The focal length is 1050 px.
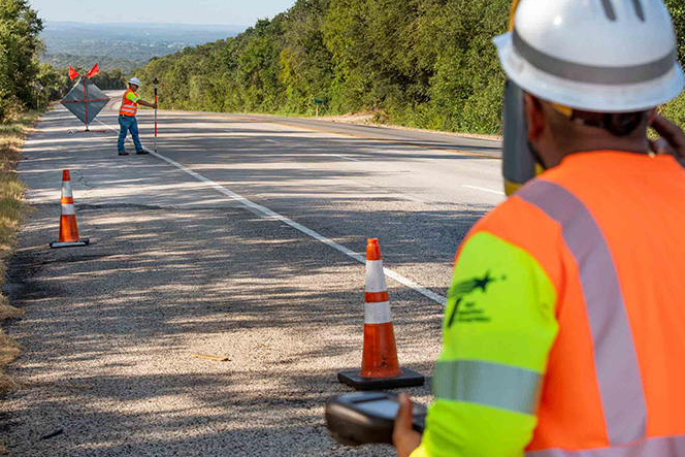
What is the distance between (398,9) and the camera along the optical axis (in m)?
57.5

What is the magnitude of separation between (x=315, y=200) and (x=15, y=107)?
51.9 metres

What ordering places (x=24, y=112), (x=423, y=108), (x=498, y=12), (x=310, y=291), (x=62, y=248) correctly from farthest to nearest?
(x=24, y=112)
(x=423, y=108)
(x=498, y=12)
(x=62, y=248)
(x=310, y=291)

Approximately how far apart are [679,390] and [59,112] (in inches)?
2946

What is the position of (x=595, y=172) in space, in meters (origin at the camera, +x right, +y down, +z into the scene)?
(0.39, -0.09, 1.60)

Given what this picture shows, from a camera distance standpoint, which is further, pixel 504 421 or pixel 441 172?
pixel 441 172

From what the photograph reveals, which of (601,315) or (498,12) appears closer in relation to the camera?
(601,315)

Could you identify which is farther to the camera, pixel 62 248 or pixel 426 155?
pixel 426 155

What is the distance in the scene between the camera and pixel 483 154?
26073mm

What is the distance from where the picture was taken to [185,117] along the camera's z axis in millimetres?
55267

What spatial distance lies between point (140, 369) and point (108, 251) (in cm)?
479

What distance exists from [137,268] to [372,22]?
50446 mm

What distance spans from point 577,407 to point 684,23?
30428mm

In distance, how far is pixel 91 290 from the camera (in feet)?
30.4

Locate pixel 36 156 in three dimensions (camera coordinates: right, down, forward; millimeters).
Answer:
(-7798, -1849, 27099)

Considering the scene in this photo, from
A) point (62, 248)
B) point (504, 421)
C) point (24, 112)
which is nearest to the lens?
point (504, 421)

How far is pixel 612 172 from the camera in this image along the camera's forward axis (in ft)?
5.27

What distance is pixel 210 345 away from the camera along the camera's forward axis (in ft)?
23.6

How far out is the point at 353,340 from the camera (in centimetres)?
718

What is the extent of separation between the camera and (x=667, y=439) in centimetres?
155

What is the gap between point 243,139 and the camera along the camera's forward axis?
105 ft

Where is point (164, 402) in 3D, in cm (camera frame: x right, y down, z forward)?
(-100, 98, 598)

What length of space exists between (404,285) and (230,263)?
2.11 m
